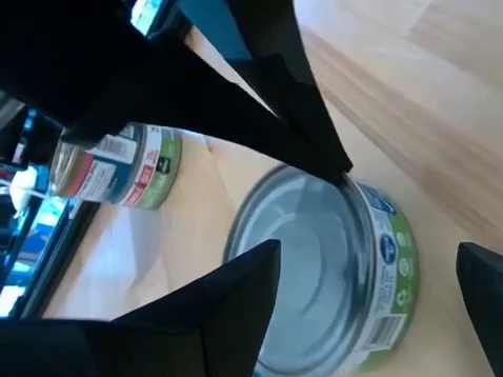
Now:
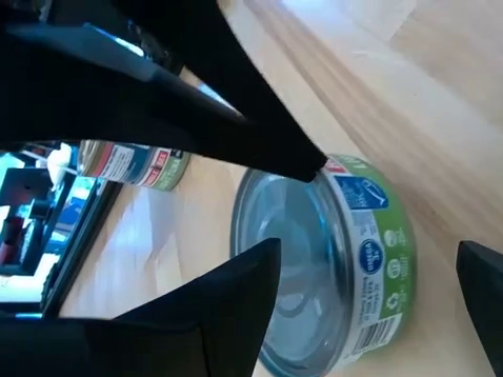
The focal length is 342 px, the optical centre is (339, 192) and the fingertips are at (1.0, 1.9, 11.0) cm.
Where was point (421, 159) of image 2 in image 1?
[446, 151]
